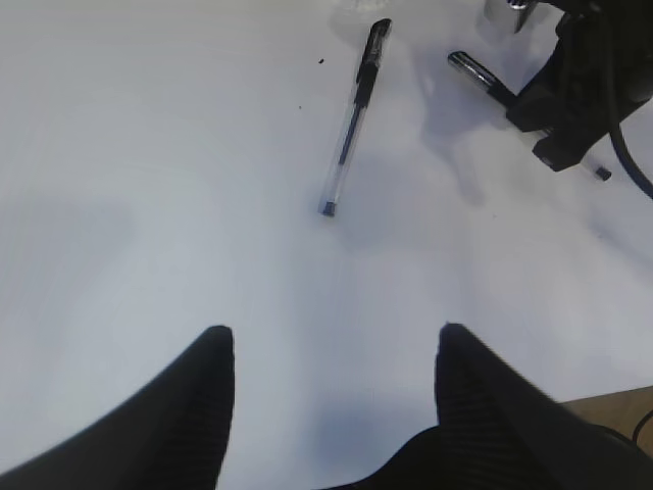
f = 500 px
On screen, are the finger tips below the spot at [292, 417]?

no

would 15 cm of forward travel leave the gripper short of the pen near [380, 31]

yes

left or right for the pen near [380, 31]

right

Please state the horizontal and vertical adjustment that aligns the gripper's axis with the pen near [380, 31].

right by 3.4 cm, up by 7.5 cm

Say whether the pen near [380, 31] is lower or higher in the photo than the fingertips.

higher

